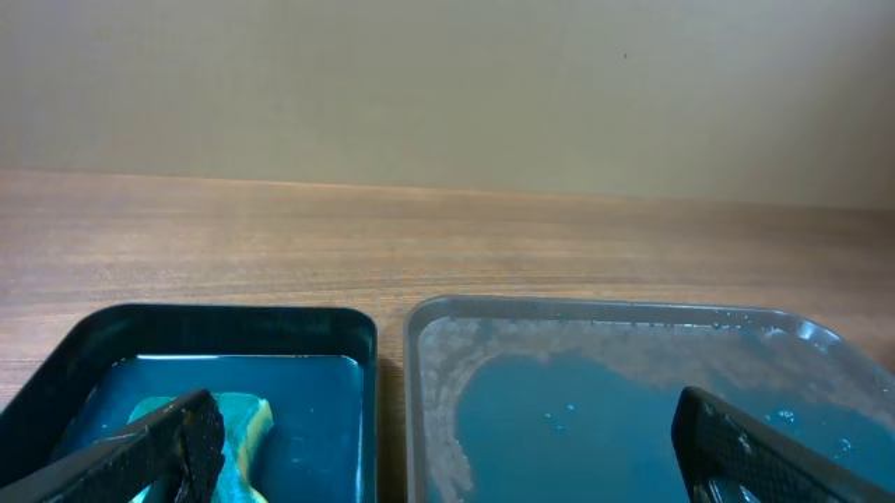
The lateral move that lines the hand up with the green sponge is 11cm left.
In the photo, the tray located at (546, 377) is found to the right of the gripper.
